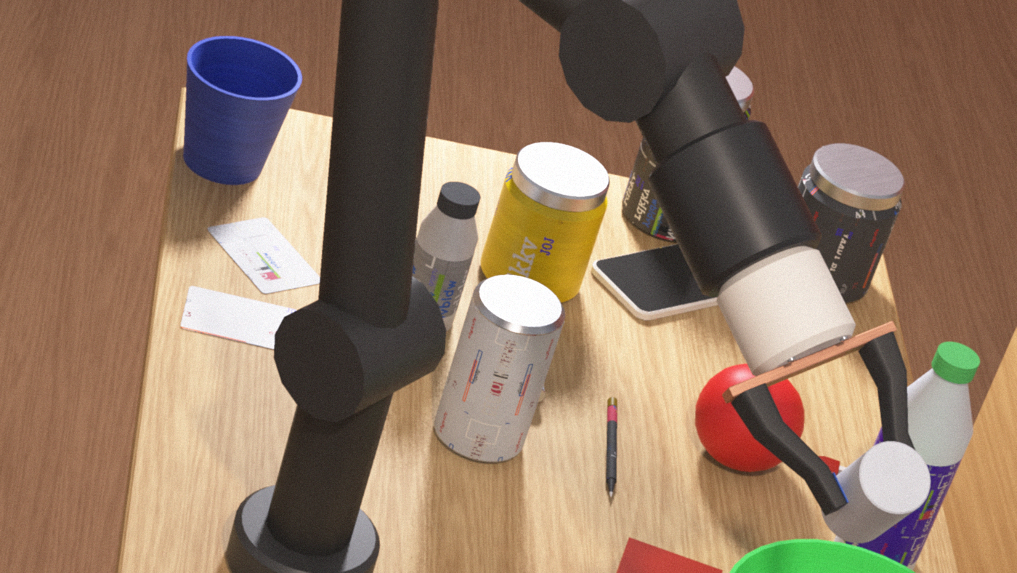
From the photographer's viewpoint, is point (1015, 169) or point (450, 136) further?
point (1015, 169)

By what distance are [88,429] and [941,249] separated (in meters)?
1.257

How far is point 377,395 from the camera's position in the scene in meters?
1.736

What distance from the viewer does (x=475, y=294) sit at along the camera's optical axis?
195.8 centimetres

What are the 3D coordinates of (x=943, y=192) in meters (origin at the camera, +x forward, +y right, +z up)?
(3.817, 0.583, 0.126)

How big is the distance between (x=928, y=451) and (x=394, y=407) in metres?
0.379

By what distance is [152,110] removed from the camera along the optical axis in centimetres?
348.7

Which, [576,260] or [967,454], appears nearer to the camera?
[576,260]

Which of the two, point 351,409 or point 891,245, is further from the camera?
point 891,245

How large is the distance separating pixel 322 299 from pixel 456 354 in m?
0.262

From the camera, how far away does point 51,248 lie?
320.0 centimetres

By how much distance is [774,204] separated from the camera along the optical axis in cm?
155.7

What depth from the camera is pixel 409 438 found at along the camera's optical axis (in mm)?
2008

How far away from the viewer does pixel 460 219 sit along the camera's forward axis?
2069 mm

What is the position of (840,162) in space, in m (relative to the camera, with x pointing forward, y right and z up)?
(2.260, 0.263, 0.098)

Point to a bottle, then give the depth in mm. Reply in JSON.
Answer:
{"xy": [447, 246], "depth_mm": 2073}

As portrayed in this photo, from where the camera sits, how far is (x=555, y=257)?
2.151 m

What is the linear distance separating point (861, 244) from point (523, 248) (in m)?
0.287
